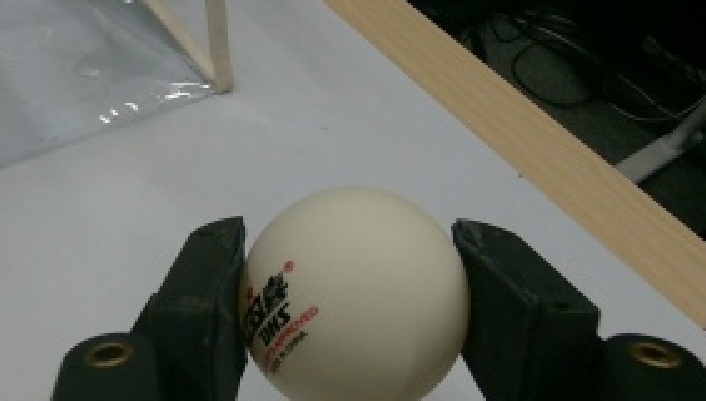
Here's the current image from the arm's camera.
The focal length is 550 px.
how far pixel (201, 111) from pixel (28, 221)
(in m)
0.111 m.
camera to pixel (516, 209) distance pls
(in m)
0.315 m.
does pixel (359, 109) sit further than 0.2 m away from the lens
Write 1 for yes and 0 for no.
1
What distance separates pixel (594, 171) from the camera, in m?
0.388 m.
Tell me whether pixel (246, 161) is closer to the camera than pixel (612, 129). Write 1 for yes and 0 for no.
1
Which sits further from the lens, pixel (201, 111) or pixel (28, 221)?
Pixel (201, 111).
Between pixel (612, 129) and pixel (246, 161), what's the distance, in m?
1.468 m.
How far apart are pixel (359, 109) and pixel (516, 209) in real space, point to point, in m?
0.110 m.
